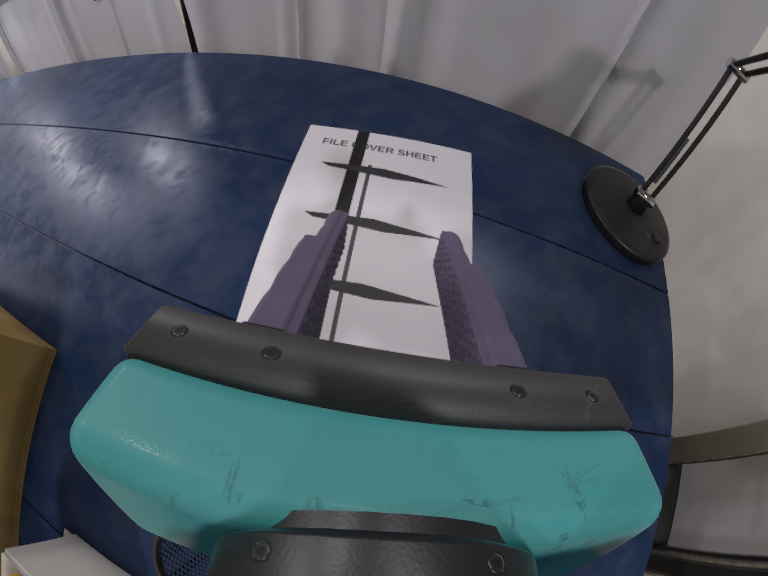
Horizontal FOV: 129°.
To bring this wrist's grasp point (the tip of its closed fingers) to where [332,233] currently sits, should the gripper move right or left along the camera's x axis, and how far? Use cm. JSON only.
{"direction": "left", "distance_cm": 3.0}

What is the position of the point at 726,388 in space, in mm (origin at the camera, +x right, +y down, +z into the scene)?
(1140, 334, 684)

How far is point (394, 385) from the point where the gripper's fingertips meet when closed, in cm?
14.4

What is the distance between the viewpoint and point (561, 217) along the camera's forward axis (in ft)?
1.25

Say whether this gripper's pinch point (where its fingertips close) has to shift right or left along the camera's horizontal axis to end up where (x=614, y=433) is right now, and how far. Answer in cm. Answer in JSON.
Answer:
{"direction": "right", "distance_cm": 5.2}

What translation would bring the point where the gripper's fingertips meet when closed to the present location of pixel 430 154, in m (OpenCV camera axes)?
(0.052, -0.135, 0.189)

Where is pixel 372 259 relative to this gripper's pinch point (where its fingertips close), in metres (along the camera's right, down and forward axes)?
(-0.016, 0.003, 0.119)

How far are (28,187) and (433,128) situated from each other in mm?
657

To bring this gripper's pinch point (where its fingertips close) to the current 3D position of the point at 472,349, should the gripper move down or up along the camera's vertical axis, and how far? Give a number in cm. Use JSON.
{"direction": "down", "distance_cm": 5.1}

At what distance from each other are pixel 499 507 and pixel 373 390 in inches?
1.36

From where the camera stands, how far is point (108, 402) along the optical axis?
48 millimetres

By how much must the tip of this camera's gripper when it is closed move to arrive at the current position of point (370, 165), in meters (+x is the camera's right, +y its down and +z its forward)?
(-0.021, -0.112, 0.170)

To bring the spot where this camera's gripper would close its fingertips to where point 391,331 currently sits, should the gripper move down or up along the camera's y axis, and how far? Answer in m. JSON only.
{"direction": "down", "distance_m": 0.068}

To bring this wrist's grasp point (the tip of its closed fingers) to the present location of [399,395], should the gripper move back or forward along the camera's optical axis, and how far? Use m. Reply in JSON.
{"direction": "back", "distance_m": 0.137}

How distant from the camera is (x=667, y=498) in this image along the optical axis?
65.3 centimetres

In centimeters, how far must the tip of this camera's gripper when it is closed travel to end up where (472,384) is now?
14.2

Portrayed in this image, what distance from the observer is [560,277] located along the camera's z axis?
1.126 feet

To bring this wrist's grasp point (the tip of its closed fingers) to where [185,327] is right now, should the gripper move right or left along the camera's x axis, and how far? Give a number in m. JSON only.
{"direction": "left", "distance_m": 0.053}

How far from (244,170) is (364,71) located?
270 mm

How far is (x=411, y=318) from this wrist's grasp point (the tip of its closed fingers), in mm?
116
